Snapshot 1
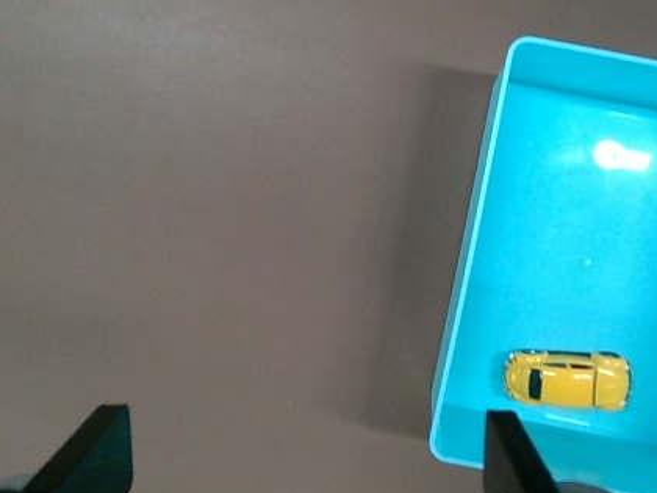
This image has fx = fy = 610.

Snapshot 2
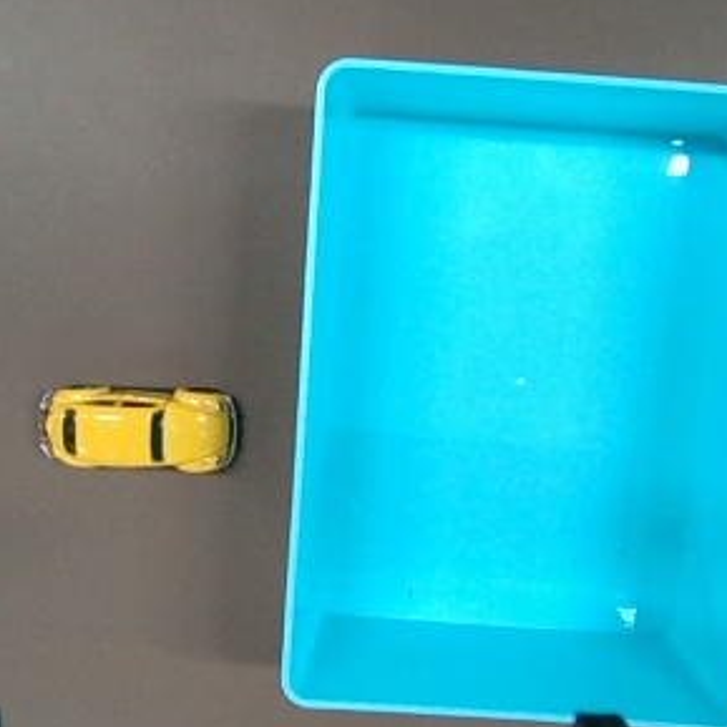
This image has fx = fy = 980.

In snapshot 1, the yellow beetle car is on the right.
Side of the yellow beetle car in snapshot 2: left.
